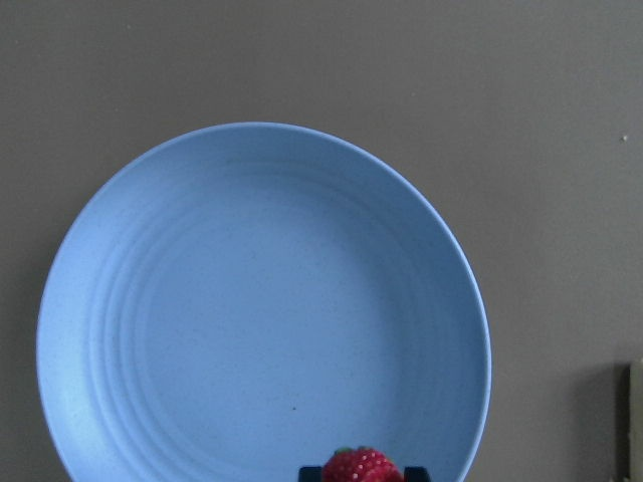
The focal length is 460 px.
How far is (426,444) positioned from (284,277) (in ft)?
0.38

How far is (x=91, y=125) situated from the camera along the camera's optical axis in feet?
0.94

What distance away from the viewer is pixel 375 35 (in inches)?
10.17

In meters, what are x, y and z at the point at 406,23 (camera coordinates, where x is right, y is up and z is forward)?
(0.047, 0.120, 0.257)

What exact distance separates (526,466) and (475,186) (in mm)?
152

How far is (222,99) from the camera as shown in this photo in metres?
0.27

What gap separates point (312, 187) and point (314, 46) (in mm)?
80

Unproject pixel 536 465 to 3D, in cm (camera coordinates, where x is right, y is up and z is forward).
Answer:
(11.4, -12.0, 24.5)

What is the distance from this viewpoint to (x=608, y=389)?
0.24m

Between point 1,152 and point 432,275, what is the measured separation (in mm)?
279

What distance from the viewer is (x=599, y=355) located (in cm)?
24.1

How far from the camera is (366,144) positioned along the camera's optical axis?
25.6cm

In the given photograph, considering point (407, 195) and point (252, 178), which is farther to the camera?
point (252, 178)

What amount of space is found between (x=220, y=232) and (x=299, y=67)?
10.5 centimetres

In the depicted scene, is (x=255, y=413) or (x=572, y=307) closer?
(x=572, y=307)

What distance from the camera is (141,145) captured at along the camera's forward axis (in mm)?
280

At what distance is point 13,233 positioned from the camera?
29.3 cm

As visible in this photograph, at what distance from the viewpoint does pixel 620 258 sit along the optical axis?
0.783 ft

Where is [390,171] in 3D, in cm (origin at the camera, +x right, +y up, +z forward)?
(3.6, 3.6, 24.3)

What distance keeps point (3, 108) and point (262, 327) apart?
0.722 feet

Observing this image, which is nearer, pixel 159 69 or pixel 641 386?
pixel 641 386
